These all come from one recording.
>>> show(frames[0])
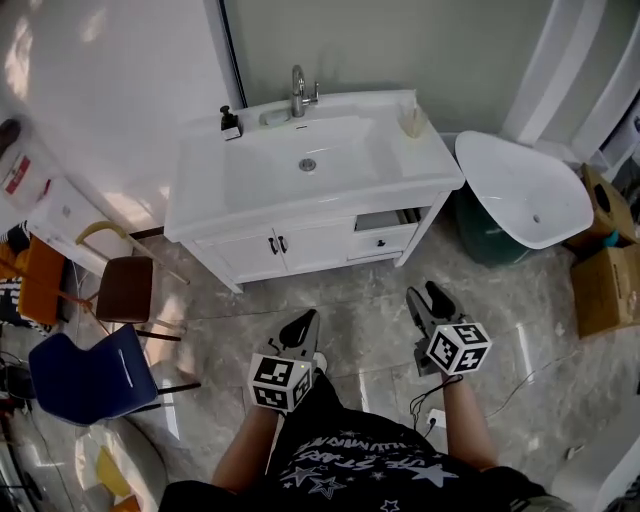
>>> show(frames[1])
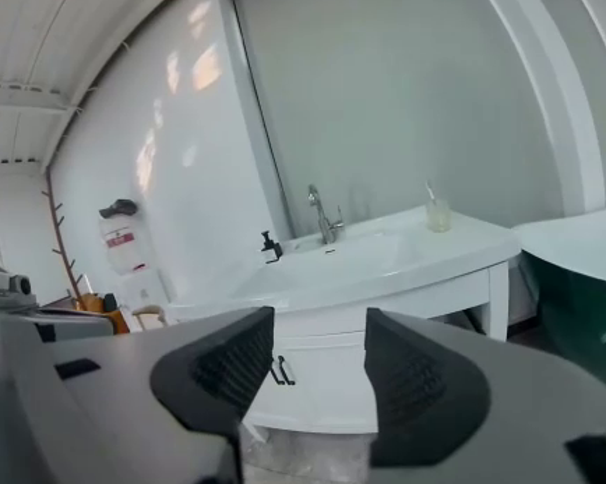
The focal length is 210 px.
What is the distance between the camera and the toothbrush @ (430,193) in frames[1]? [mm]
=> 639 millimeters
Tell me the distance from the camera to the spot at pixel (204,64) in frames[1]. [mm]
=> 909 millimeters
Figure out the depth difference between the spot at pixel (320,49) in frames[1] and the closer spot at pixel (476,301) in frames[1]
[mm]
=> 457 millimeters
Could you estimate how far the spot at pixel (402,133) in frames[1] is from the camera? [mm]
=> 854 millimeters
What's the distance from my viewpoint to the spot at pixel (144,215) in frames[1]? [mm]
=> 1362 millimeters
